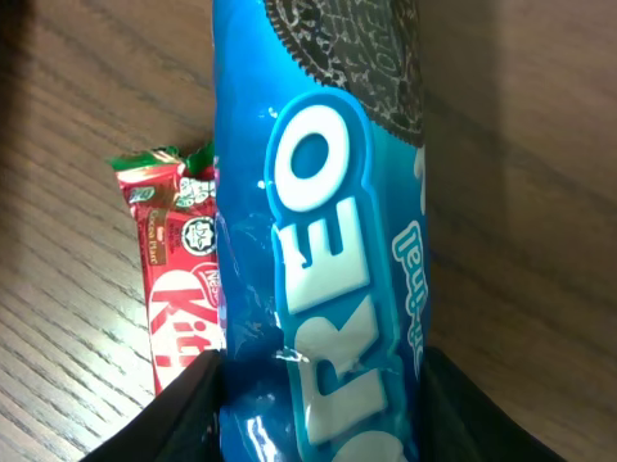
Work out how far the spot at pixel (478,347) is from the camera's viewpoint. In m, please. Somewhere near 0.105 m.
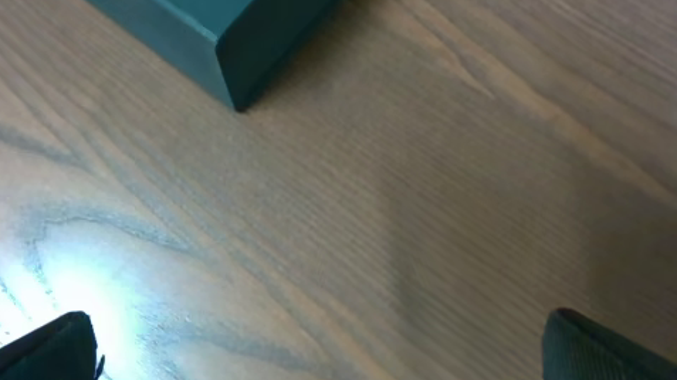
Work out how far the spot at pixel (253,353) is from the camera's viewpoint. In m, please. Somewhere near 0.242 m.
